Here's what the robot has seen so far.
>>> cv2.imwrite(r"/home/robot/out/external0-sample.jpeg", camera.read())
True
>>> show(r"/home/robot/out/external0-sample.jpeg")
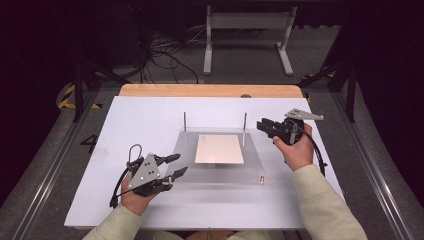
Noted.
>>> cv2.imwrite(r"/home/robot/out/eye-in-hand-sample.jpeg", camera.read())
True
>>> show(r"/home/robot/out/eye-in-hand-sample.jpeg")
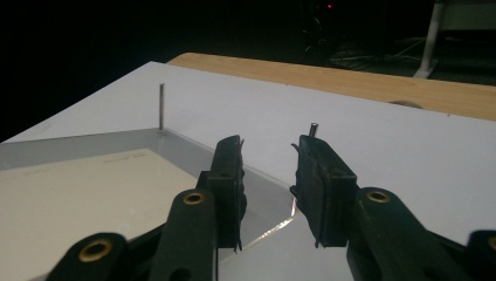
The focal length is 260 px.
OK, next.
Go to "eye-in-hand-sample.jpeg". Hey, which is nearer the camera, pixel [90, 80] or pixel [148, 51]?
I'd say pixel [90, 80].
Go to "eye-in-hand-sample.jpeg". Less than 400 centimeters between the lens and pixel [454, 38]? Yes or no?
yes
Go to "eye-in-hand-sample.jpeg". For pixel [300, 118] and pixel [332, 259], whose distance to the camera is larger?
The more distant is pixel [300, 118].
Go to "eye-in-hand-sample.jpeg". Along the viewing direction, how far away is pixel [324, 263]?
I'd estimate 18.1 centimeters.
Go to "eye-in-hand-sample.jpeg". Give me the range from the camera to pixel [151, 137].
Its depth is about 32.3 centimeters.
